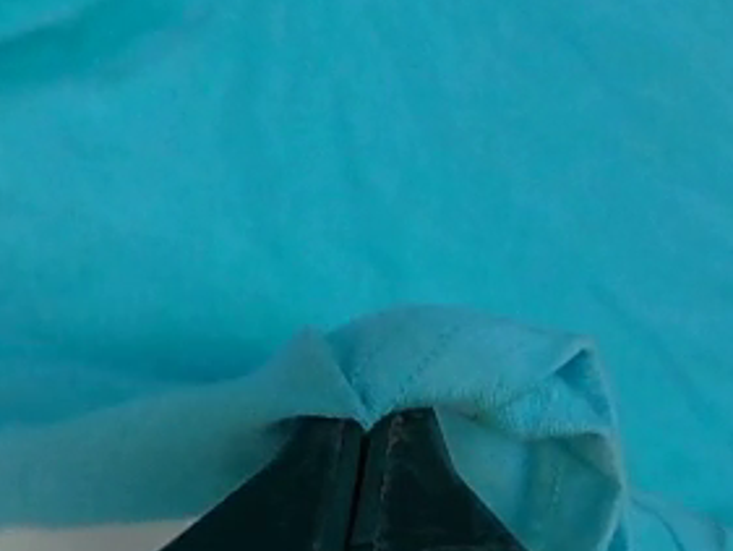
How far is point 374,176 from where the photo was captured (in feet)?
0.895

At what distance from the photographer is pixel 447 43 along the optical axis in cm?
27.4

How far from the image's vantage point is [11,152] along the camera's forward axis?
10.44 inches

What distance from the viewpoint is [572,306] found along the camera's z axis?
0.282m

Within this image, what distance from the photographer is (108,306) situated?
0.881 ft

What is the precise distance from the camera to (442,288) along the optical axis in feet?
0.911

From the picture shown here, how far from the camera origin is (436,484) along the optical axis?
102 mm

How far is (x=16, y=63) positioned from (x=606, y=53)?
0.155 m

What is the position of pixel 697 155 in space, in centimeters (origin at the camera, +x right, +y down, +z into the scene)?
(9.3, -3.4, 28.4)

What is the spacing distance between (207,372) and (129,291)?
29 mm

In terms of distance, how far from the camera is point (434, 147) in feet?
0.900

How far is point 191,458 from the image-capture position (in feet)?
0.839

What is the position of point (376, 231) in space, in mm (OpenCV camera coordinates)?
(3, -12, 274)

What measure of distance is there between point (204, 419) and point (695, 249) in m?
0.143

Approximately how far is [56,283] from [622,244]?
0.499 feet

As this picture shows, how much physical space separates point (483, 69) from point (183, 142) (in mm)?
82

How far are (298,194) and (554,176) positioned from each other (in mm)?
70

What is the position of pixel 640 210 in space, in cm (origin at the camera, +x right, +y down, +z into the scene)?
(7.7, -1.8, 28.3)
